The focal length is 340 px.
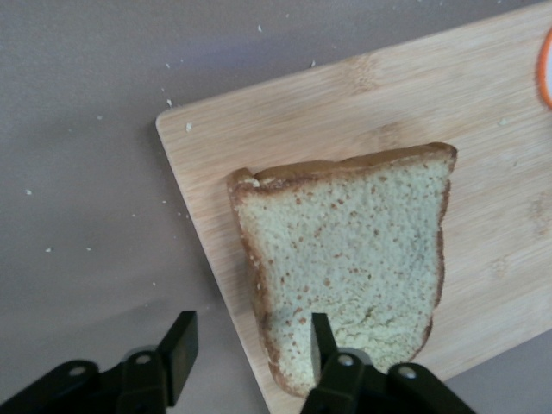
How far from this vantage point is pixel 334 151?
0.17m

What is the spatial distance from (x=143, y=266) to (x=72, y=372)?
76 mm

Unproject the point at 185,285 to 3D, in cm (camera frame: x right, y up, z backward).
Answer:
(-5.2, -4.3, -18.7)

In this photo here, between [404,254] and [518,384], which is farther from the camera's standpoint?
[518,384]

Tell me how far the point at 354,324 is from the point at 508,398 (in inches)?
8.88

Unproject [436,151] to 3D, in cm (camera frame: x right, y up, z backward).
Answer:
(7.9, 2.8, -16.5)

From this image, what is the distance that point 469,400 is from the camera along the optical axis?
285 millimetres

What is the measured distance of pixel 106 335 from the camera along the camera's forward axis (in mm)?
184

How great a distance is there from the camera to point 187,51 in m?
0.15

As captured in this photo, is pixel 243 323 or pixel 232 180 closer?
pixel 232 180

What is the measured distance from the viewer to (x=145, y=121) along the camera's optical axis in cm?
15.6

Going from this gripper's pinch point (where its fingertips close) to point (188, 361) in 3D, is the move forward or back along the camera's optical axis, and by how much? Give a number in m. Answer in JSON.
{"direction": "back", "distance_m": 0.019}

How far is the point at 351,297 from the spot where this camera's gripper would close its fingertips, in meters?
0.05

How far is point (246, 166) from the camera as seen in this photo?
0.16 meters

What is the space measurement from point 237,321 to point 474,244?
159 mm

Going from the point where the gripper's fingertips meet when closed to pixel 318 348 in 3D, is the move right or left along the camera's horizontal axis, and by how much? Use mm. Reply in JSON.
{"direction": "right", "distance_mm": 26}

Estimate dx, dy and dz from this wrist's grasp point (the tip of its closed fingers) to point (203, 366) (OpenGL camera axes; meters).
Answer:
(-0.035, -0.038, -0.042)

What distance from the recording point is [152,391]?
0.09 metres

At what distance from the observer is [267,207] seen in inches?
6.10

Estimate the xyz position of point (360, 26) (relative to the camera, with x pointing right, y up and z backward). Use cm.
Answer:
(4.1, 9.2, -16.7)

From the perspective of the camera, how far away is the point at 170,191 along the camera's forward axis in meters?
0.17

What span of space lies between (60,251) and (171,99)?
93mm

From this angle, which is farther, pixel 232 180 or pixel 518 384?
pixel 518 384

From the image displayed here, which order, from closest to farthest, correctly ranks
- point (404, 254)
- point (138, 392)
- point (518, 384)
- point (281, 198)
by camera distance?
1. point (138, 392)
2. point (281, 198)
3. point (404, 254)
4. point (518, 384)

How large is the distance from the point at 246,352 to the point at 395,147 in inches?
5.73

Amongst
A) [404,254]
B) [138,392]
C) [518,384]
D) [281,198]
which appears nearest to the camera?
[138,392]

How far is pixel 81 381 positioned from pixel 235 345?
0.12 m
